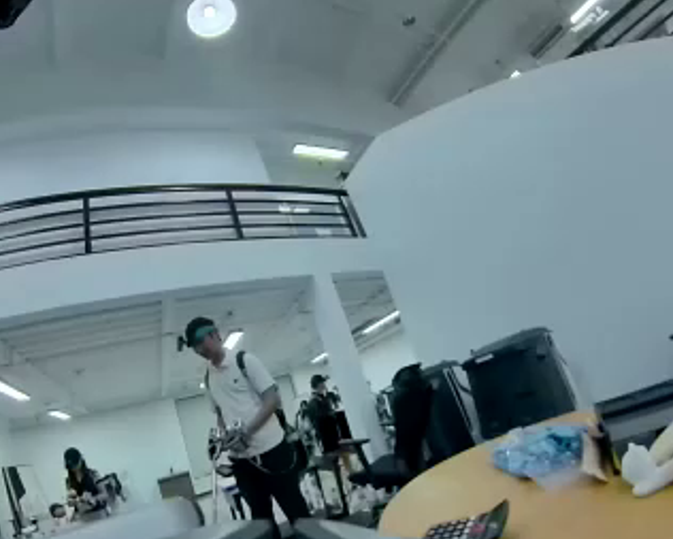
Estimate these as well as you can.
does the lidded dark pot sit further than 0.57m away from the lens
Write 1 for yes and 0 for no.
I don't see any lidded dark pot in this image.
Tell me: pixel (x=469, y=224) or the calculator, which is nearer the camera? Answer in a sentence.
Between the calculator and pixel (x=469, y=224), the nearer to the camera turns out to be the calculator.
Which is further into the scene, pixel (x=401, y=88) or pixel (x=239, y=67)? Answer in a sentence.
From the camera's viewpoint, the farther of pixel (x=401, y=88) and pixel (x=239, y=67) is pixel (x=401, y=88).
